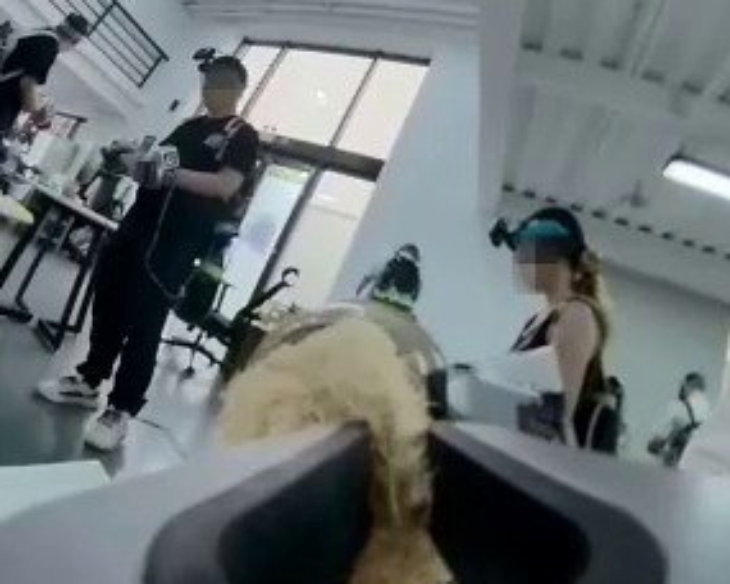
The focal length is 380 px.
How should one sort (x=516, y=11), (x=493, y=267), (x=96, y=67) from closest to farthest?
1. (x=516, y=11)
2. (x=493, y=267)
3. (x=96, y=67)

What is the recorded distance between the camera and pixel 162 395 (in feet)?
7.180

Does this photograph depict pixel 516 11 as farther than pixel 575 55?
No

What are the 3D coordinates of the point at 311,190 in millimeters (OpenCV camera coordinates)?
(-670, -1240, 4618)

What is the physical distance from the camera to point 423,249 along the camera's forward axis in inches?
147.41

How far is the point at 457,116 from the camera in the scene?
3.971m

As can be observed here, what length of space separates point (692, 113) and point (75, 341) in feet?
13.037

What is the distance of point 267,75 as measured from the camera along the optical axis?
5300 millimetres

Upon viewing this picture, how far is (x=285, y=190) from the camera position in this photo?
4713 millimetres

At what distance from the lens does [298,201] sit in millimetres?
4611

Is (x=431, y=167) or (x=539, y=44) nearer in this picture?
(x=539, y=44)

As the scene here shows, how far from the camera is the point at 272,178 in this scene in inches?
190.29

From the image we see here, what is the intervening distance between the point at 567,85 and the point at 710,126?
0.952 meters

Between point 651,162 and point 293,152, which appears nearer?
point 651,162

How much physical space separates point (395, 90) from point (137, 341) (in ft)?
14.616

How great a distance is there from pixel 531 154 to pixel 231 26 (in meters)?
5.596

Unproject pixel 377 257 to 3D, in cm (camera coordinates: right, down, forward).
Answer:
(12.8, -34.3, 384.2)

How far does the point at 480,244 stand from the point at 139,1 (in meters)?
6.197

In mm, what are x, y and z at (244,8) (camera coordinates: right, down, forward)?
(-1960, -4414, 4988)

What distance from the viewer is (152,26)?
194.18 inches

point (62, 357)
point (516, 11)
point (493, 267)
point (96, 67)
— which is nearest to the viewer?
point (516, 11)

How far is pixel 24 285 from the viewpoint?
6.852 feet

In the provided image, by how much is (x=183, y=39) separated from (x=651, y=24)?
702.9 cm
